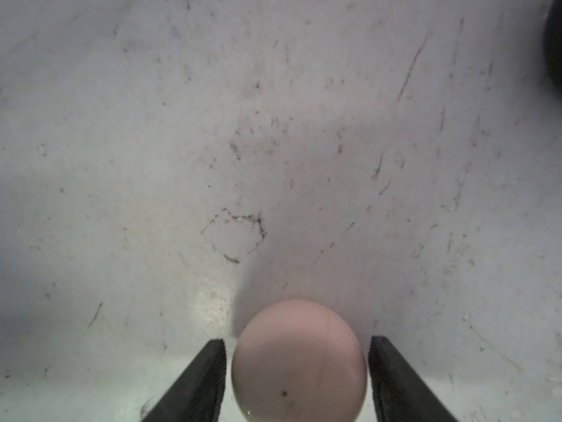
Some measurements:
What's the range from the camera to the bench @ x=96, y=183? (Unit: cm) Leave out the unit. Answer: 10.5
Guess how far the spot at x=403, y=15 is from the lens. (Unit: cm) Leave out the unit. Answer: 8.1
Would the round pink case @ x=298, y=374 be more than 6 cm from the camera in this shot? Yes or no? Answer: yes
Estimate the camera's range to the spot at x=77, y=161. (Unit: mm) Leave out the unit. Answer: 104
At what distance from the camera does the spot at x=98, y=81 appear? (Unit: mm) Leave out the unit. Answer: 98
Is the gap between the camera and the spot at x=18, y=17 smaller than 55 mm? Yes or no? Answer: no
